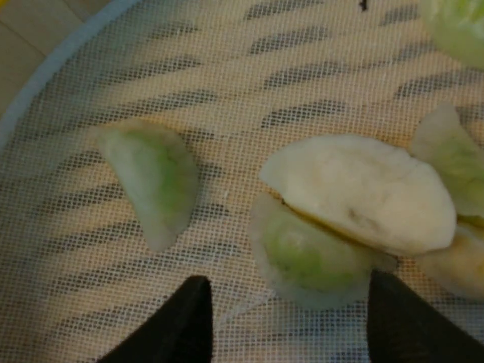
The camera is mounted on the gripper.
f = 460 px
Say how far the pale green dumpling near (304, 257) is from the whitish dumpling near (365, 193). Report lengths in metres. around 0.025 m
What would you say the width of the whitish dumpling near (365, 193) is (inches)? around 1.2 in
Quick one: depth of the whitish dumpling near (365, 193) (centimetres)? around 13.0 cm
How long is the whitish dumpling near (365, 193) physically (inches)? around 2.2 in
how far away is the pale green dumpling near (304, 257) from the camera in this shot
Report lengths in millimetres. around 134 mm
